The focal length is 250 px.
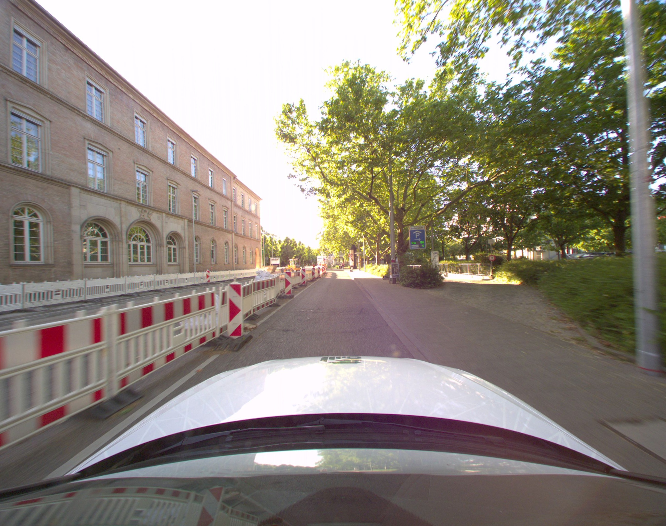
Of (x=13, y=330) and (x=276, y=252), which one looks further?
(x=276, y=252)

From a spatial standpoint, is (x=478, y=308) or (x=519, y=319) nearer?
(x=519, y=319)

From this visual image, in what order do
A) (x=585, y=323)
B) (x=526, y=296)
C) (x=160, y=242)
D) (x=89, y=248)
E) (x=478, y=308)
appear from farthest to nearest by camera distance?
(x=160, y=242)
(x=89, y=248)
(x=526, y=296)
(x=478, y=308)
(x=585, y=323)

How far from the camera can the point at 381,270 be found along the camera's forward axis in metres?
24.0

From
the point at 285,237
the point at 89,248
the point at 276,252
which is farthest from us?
the point at 276,252

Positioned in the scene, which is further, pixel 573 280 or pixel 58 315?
pixel 58 315

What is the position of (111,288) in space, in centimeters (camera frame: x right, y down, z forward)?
(-1171, 137, 1292)

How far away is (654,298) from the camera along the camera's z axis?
368cm

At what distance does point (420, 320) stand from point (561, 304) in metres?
2.95

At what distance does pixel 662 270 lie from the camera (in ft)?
12.8

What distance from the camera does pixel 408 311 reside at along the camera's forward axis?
7.54 m

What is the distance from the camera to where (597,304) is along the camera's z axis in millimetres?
4200

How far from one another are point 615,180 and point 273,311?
49.7 feet

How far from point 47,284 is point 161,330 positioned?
11424 mm

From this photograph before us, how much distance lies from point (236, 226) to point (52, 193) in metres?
23.0

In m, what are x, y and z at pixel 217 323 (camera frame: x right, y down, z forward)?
(-2.38, 1.21, 4.94)

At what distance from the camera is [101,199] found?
14695mm

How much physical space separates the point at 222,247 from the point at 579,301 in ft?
102

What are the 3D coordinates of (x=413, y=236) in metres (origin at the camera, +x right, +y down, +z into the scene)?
(5.21, -1.72, 17.06)

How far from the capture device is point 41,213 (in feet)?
38.8

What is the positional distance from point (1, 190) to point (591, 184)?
28.2 metres

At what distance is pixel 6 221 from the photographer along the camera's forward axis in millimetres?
10462

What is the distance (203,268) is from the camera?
2538 cm
